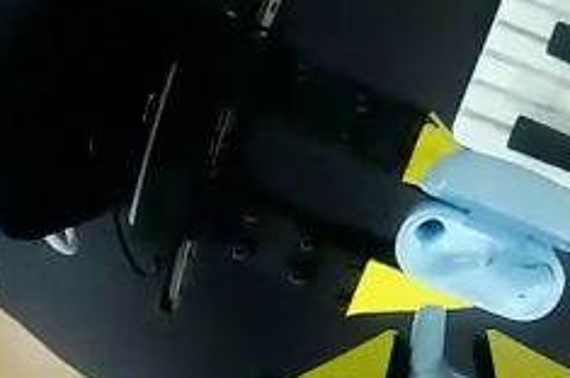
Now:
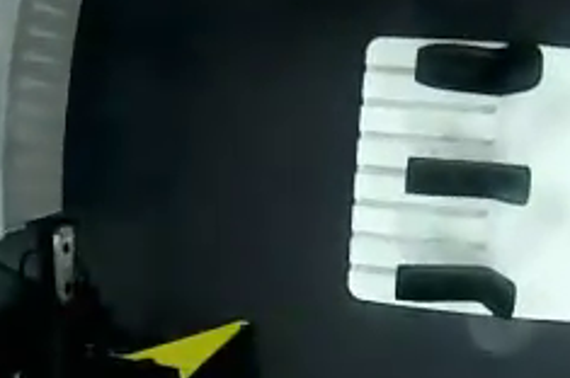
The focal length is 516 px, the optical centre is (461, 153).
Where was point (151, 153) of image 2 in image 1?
out of view
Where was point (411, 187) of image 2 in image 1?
[552, 49]
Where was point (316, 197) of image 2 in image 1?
[441, 37]
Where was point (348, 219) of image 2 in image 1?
[472, 63]
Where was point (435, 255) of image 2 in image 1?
[542, 121]
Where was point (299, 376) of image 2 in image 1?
[361, 211]
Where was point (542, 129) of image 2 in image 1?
out of view
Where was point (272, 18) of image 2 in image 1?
out of view
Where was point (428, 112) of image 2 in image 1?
out of view
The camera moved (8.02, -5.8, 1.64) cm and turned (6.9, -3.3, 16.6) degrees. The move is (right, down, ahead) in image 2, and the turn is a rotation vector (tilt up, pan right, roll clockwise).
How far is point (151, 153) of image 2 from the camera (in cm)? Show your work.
Same point in image 1: out of view, so can't triangulate
Depth ≈ 32.0 cm
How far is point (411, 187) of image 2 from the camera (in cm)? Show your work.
Same point in image 1: (552, 49)
Lens distortion: small
Corrected for the turn = (552, 49) rotated by (-6.9, 3.3, -16.6) degrees = (556, 85)
Disparity in x = 556 - 411 = 145 px
Pixels from centre = 556 - 461 = 95 px
Depth = (focal length * move right - pixels from centre * move ahead) / disparity = (516 * 8.02 - 95 * 1.64) / 145 = (4138.32 - 155.8) / 145 = 3982.52 / 145 = 27.5 cm
